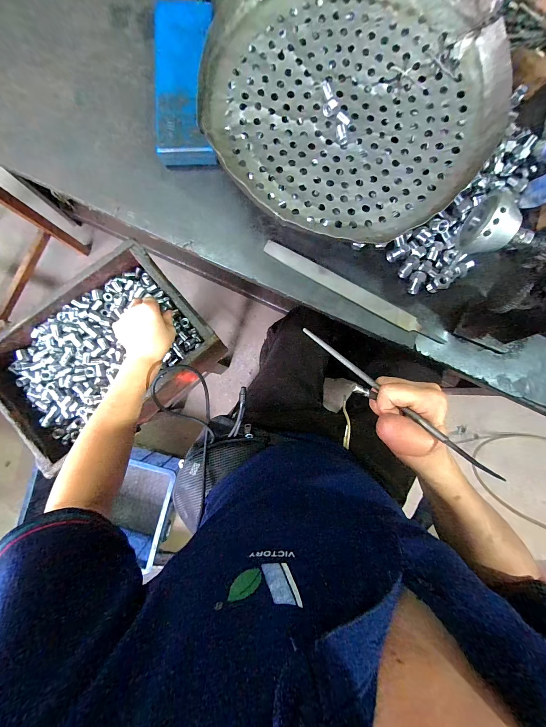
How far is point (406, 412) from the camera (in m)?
0.278
